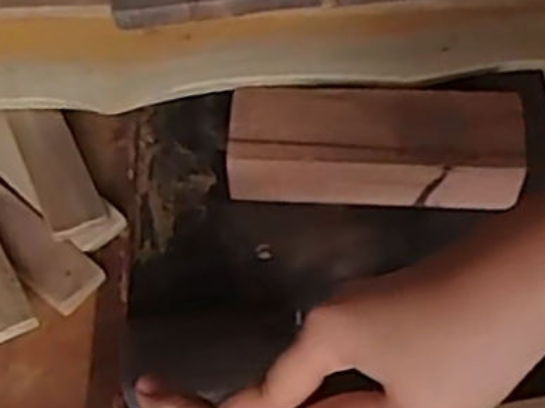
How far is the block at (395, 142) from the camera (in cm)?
59.3
